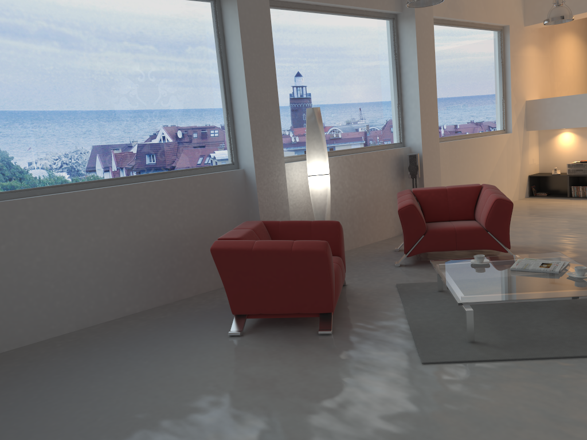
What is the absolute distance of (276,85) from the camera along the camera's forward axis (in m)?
5.37

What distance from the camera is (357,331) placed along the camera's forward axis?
383 centimetres

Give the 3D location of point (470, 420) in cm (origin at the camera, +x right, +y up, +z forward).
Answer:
(89, -101, 256)

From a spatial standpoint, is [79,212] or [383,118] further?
[383,118]

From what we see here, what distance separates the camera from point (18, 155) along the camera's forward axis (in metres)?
4.18

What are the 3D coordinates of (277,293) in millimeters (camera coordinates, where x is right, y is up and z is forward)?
(-122, -572, 3945)

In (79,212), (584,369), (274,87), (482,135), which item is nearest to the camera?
(584,369)

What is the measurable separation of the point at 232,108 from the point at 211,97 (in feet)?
0.84

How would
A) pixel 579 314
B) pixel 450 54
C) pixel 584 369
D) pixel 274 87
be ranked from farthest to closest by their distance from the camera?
pixel 450 54 > pixel 274 87 > pixel 579 314 > pixel 584 369

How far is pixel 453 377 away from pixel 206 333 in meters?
1.97

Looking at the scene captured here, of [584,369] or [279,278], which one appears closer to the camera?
[584,369]

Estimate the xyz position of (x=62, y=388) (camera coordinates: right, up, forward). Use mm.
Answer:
(-1517, -1110, 3342)

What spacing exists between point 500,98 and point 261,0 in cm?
529

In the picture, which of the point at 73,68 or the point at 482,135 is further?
the point at 482,135

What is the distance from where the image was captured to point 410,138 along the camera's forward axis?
23.3ft

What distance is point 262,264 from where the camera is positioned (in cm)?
389

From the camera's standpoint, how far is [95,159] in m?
4.57

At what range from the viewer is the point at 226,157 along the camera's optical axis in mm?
5424

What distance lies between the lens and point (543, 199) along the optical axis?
897cm

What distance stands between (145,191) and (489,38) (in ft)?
21.4

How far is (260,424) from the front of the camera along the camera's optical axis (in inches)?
106

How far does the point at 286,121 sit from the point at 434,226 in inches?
80.9

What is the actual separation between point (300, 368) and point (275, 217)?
7.84ft
